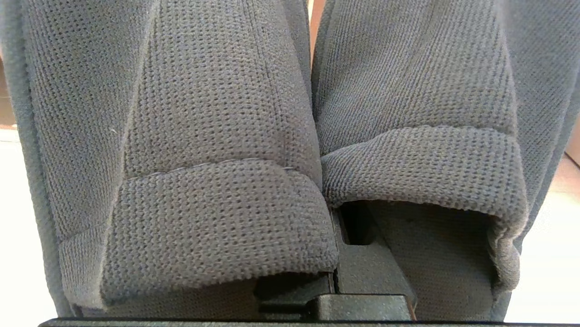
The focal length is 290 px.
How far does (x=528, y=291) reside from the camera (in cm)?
79.8

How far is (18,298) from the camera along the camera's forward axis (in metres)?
0.64

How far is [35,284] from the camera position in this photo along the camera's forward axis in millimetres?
668
